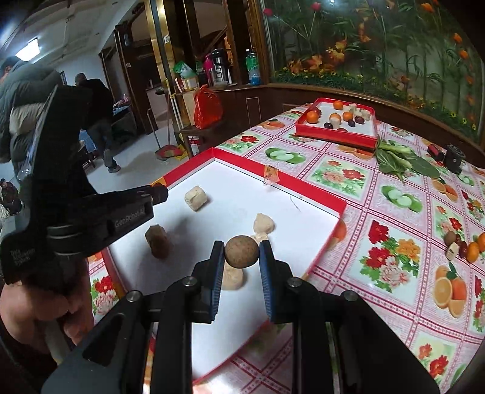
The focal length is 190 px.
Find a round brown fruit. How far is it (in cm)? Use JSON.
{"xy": [241, 251], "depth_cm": 10.5}
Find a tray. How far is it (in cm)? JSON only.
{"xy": [362, 136], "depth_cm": 31.9}
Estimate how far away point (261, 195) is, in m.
0.28
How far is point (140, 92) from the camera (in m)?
2.76
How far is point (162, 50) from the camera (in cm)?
146.4
